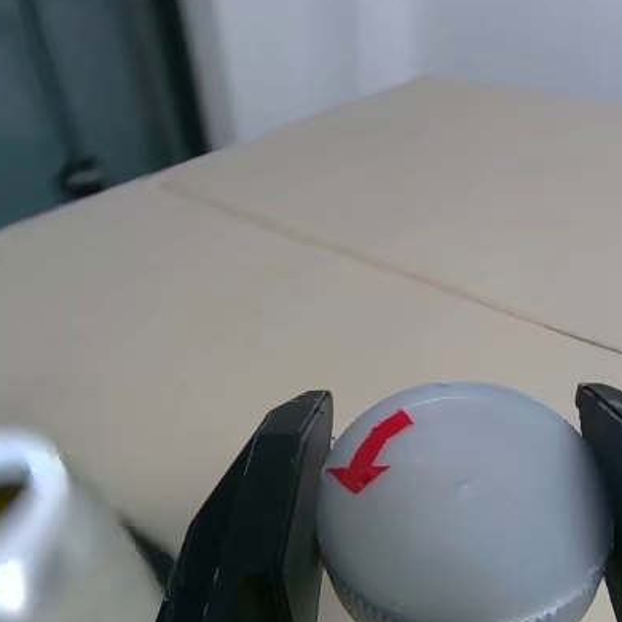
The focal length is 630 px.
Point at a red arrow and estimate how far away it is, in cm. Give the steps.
Position in the image: (361, 472)
Edge pixels: (342, 483), (411, 421)
Apparent size = sqrt((411 - 342)^2 + (483 - 421)^2) = 93 px
Physical size ≈ 1.7 cm
Distance from the camera = focal length * physical size / apparent size = 630 * 1.7 / 93 = 11.5 cm
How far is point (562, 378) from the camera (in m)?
0.47
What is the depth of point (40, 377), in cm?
48.5
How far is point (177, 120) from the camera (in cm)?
152.9
